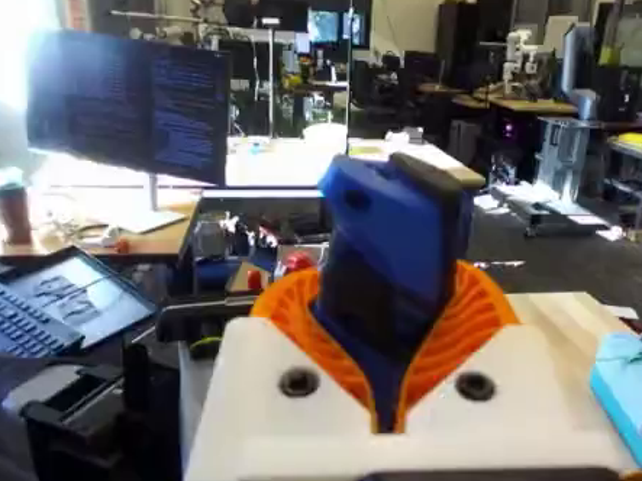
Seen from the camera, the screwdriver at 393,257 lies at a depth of 15.8 cm.
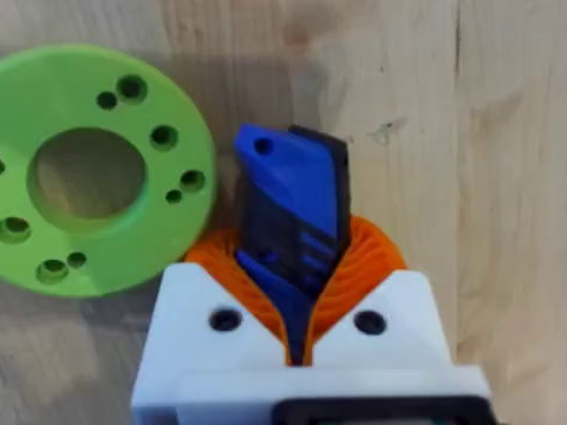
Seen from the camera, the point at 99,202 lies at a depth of 16.3 cm.
